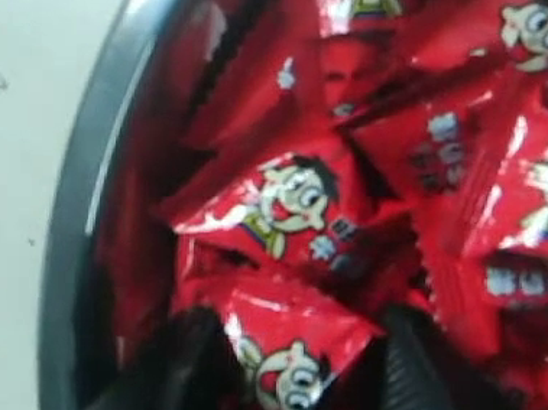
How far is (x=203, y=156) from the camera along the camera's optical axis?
4.75 inches

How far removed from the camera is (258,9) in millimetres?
111

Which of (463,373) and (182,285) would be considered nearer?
(463,373)

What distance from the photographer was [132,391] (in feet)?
0.291

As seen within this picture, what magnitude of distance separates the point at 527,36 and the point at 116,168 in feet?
0.214

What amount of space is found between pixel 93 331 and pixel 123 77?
4.1 cm

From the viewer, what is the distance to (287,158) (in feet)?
0.368

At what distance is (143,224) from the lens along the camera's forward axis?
11.9 centimetres

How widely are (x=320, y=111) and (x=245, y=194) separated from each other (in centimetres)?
1.8

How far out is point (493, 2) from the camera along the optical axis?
104 millimetres

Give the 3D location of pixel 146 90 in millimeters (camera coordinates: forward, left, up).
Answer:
(109, 19, 18)

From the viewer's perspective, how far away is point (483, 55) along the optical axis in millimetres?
105

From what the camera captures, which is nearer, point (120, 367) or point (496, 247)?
point (496, 247)

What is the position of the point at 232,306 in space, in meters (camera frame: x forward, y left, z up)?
(0.107, 0.006, -0.015)

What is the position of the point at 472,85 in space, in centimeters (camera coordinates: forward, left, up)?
(10.5, -3.0, 1.8)

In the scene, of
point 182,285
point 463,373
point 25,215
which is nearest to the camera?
point 463,373

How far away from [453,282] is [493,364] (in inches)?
0.54

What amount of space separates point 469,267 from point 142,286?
0.177ft

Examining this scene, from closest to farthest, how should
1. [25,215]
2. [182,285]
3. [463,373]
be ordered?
1. [463,373]
2. [182,285]
3. [25,215]

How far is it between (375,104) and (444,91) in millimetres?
11

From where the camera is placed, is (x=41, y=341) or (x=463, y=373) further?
(x=41, y=341)

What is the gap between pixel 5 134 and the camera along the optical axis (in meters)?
0.157

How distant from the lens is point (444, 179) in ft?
0.358
